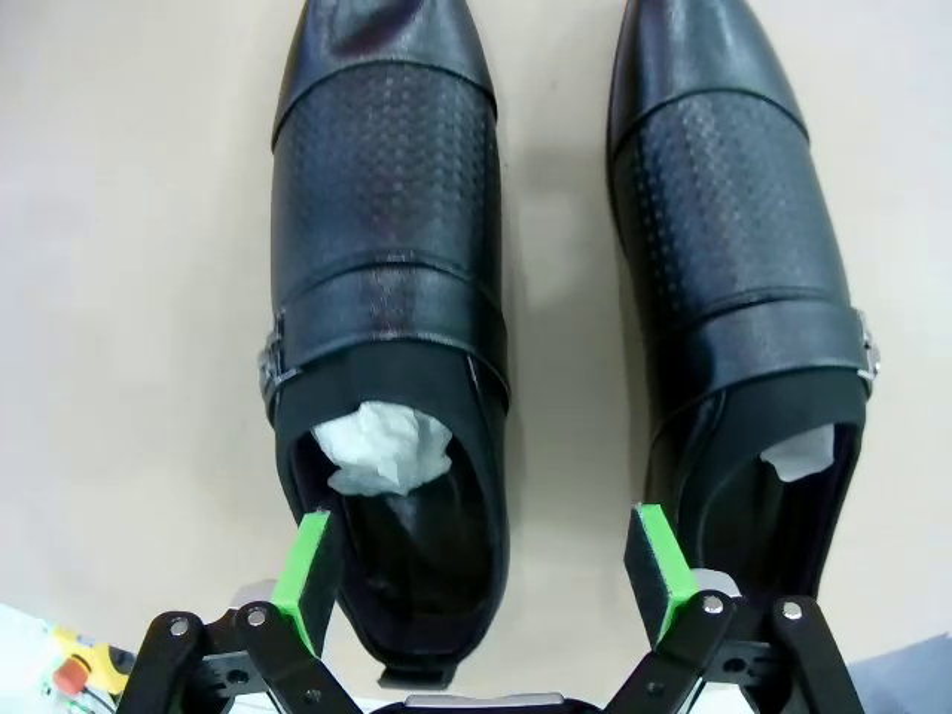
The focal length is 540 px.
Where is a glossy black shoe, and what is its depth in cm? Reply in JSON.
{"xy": [388, 252], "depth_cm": 14.2}
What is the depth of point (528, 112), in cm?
19.9
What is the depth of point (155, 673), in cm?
7.4
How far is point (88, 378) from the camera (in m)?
0.24
